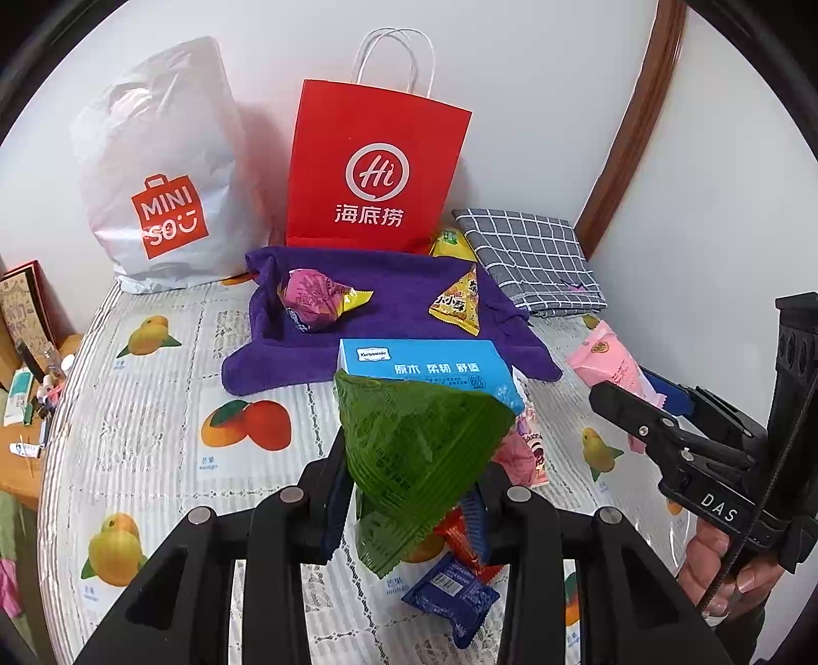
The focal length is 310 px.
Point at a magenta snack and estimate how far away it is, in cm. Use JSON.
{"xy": [312, 300], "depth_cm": 29.1}
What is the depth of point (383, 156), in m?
0.345
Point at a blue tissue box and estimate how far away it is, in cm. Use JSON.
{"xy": [425, 366], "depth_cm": 26.2}
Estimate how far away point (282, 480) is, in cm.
22.1
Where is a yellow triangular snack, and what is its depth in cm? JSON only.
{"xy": [458, 305], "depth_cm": 40.7}
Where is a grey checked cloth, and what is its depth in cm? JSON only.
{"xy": [532, 261], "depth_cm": 55.4}
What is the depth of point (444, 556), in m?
0.196
